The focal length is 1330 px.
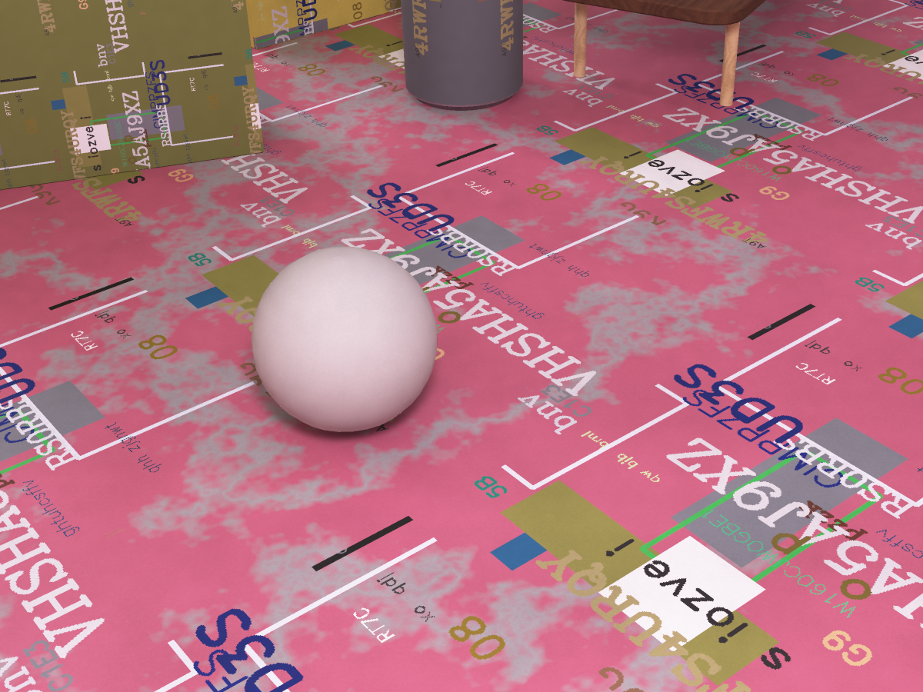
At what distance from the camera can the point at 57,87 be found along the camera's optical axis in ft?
2.102

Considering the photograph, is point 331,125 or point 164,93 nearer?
point 164,93

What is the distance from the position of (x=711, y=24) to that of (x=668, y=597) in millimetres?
360

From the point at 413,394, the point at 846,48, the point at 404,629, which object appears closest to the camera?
the point at 404,629

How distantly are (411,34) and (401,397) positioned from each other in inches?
12.21

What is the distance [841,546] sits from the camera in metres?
0.431

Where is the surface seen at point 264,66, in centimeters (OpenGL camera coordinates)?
(-11.7, 16.6, -78.7)

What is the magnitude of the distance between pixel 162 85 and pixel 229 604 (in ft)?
1.068

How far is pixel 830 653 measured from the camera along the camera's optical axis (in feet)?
1.289

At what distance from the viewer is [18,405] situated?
1.668 ft

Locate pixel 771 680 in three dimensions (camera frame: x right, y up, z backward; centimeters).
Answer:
(9.0, -9.7, -38.5)

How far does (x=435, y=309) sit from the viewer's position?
1.829 ft

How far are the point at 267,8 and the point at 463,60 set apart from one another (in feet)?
0.526

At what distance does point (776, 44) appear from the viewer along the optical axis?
79.4cm

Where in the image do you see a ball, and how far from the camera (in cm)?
(344, 339), 44.6 cm

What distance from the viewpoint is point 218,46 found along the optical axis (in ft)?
2.137

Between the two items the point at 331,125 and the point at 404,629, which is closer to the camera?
the point at 404,629

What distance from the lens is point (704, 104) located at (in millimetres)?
723
